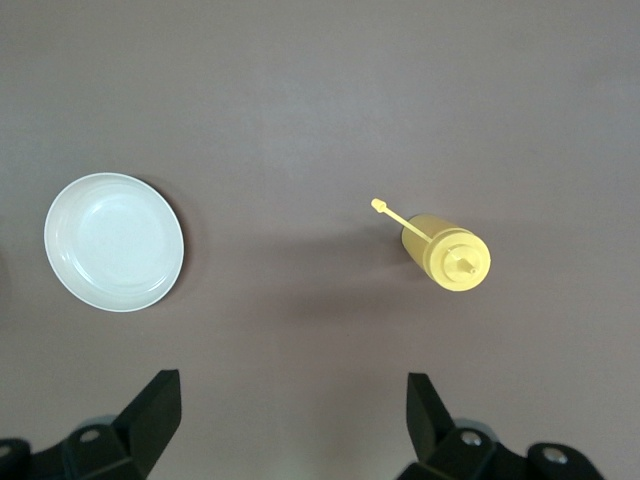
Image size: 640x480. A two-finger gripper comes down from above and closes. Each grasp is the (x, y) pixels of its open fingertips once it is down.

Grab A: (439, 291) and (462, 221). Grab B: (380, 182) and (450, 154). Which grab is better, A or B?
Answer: A

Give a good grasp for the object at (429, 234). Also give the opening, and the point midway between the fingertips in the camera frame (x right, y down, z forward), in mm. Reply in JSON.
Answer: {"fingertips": [[411, 262], [476, 222]], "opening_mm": 78, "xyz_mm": [127, 1, 407]}

